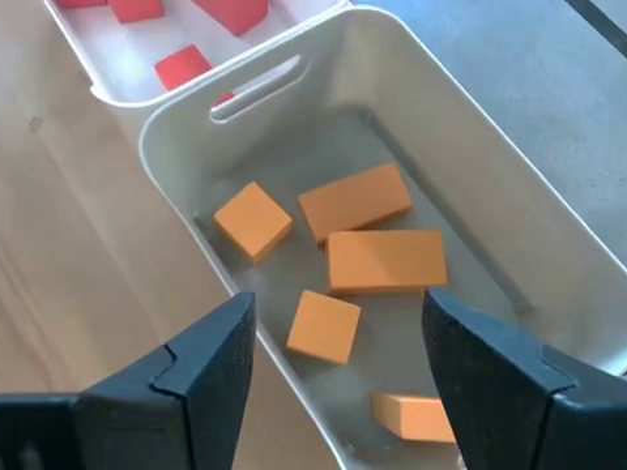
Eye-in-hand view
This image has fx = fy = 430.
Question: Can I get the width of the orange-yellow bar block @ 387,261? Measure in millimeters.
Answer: It's about 32 mm across.

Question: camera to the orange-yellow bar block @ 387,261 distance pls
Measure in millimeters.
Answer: Around 218 mm.

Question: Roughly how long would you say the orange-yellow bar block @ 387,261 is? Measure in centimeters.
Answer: 6.0 cm or so.

